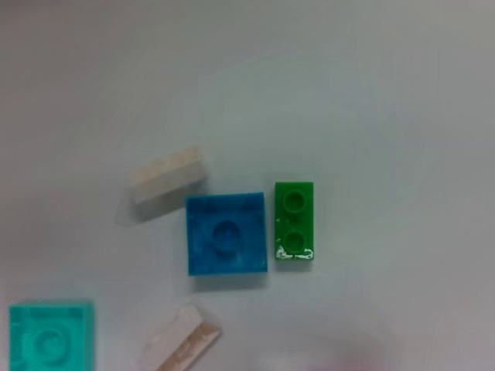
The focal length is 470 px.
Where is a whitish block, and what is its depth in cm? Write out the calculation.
Position in the image: (166, 176)
Edge pixels: (131, 187), (201, 162)
Span in the image = sqrt((201 - 131)^2 + (187 - 162)^2) = 74 px
Real span: about 3.0 cm
Distance = focal length * real span / span in the image = 470 * 3.0 / 74 = 19.1 cm
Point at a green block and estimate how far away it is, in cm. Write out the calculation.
Position in the image: (294, 220)
Edge pixels: (294, 182), (294, 260)
Span in the image = 260 - 182 = 78 px
Real span: about 3.1 cm
Distance = focal length * real span / span in the image = 470 * 3.1 / 78 = 18.7 cm
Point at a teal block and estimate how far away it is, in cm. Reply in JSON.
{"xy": [51, 336], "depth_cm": 19.1}
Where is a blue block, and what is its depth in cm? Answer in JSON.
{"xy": [226, 234], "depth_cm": 19.0}
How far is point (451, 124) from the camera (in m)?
0.192
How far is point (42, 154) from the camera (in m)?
0.204
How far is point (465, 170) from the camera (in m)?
0.191
